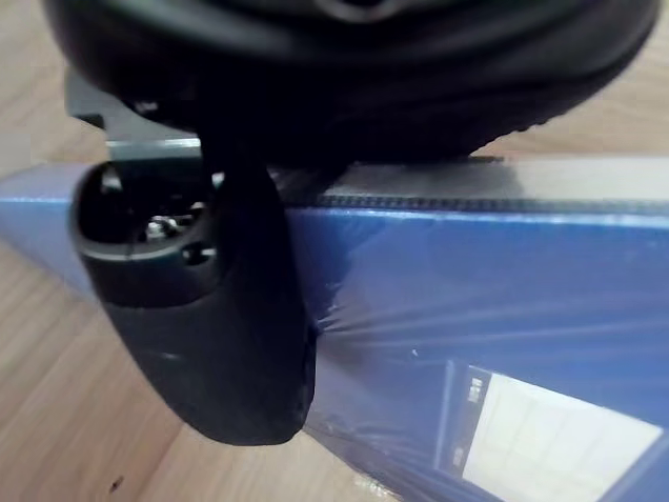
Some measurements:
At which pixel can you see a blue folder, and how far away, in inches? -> 470,304, 2.4in
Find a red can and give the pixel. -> Red can not found
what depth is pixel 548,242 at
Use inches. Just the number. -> 1.9
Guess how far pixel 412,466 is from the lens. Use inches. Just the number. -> 5.4
